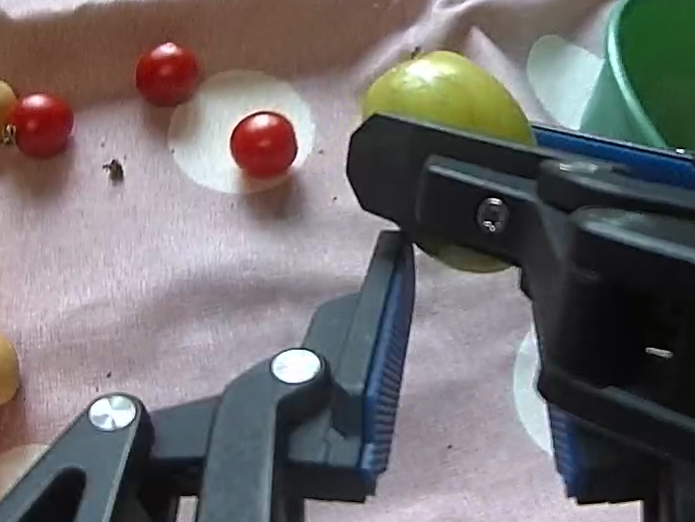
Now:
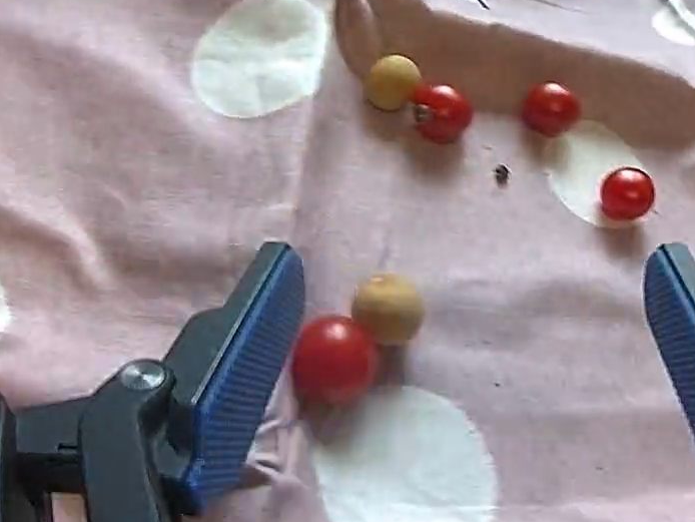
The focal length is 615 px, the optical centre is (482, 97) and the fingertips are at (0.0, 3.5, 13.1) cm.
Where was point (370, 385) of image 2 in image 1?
out of view
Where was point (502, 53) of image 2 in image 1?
[102, 34]
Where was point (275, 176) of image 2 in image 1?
out of view
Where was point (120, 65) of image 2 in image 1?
out of view
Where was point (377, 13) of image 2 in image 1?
out of view
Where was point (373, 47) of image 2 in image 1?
out of view
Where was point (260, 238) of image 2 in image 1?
out of view
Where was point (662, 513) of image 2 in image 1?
out of view
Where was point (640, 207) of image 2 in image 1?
[283, 155]
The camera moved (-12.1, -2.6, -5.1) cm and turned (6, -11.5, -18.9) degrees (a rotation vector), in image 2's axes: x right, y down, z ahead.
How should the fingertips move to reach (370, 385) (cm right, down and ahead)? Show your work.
Same point in image 1: out of view, so can't triangulate
Depth by eye ≈ 20.0 cm
Right of the camera ≈ -4.0 cm
Down from the camera ≈ 10.3 cm
From the fingertips = (right, down, depth) - fingertips = (-4.0, 10.3, 20.0) - (0.0, 3.5, 13.1) = (-4.0, 6.8, 6.9) cm
Between the fingers? no
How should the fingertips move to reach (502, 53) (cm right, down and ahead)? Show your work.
Same point in image 1: (102, 34)
Lens distortion: too large to triangulate
Depth by eye ≈ 32.8 cm
Right of the camera = (x - centre x) × depth / focal length = (502 - 482) × 32.8 / 615 = 1.1 cm
Down from the camera = (y - centre y) × depth / focal length = (53 - 97) × 32.8 / 615 = -2.3 cm
From the fingertips = (right, down, depth) - fingertips = (1.1, -2.3, 32.8) - (0.0, 3.5, 13.1) = (1.1, -5.8, 19.7) cm
Between the fingers? no
